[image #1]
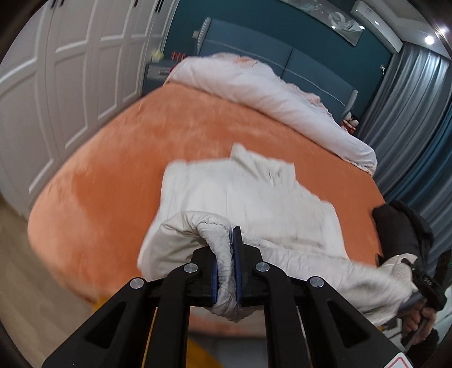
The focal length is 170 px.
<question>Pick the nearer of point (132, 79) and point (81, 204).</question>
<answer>point (81, 204)</answer>
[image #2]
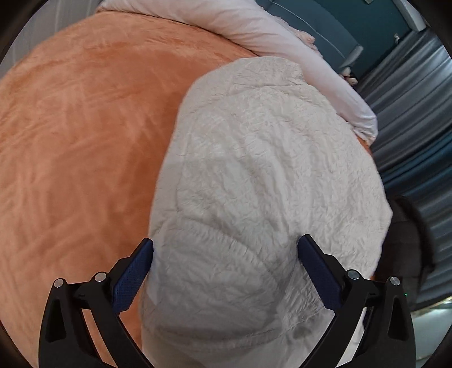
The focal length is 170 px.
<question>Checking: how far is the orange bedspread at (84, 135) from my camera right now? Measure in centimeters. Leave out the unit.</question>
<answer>15.9</answer>
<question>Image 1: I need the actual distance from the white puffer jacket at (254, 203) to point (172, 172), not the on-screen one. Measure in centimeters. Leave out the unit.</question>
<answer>20.3</answer>
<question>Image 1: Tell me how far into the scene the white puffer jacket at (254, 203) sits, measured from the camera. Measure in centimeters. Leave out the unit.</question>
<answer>39.8</answer>
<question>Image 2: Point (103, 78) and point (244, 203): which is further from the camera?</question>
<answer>point (103, 78)</answer>
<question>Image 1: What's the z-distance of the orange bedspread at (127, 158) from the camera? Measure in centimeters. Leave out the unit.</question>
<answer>41.8</answer>
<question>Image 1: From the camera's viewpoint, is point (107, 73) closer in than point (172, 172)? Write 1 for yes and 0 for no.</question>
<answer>0</answer>
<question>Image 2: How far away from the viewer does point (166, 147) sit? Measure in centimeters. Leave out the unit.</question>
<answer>20.8</answer>
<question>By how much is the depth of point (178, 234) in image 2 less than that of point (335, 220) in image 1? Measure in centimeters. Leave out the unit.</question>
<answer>36.1</answer>
